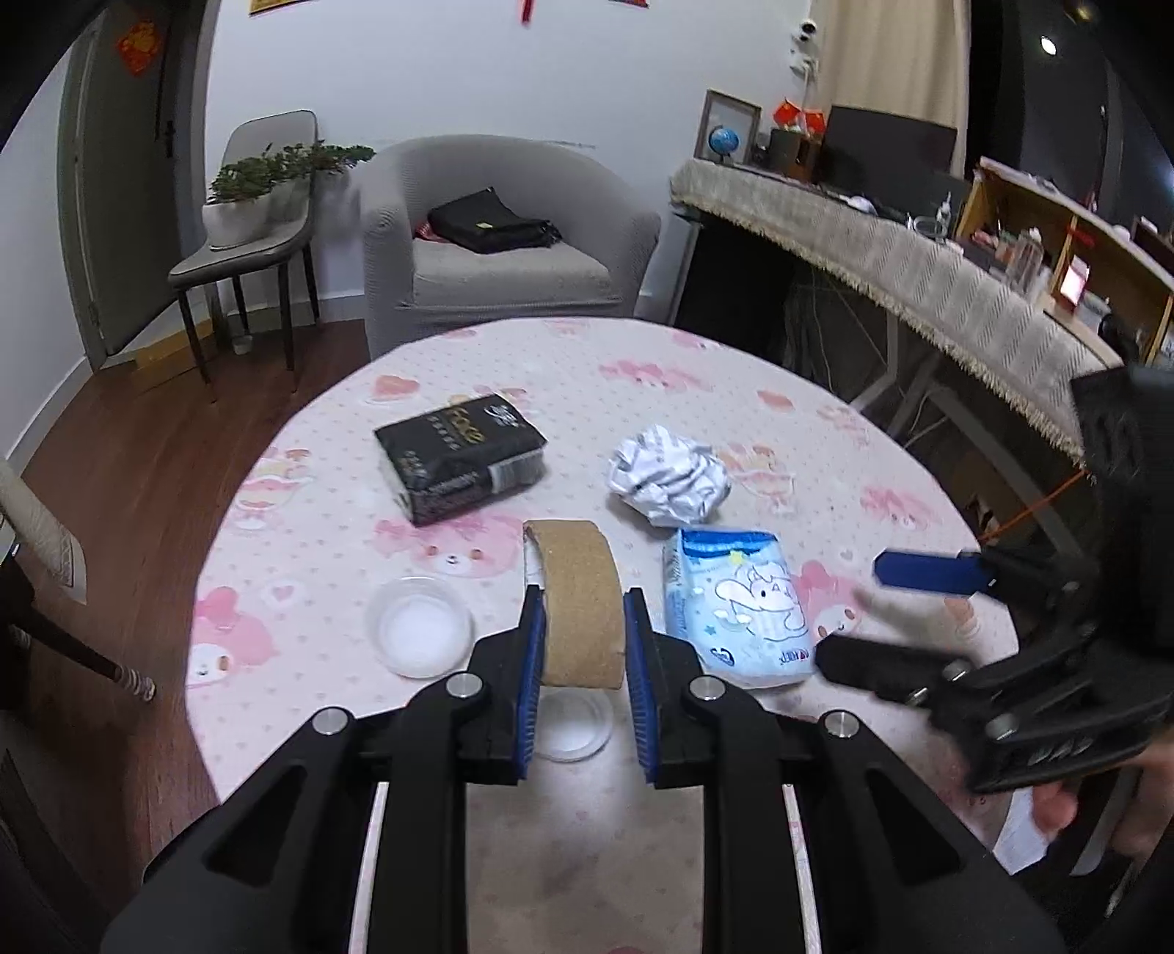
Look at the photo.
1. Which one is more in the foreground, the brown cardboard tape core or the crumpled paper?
the brown cardboard tape core
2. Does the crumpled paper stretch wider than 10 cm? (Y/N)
N
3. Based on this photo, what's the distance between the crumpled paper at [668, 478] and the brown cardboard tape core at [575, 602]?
That's roughly 10.0 cm.
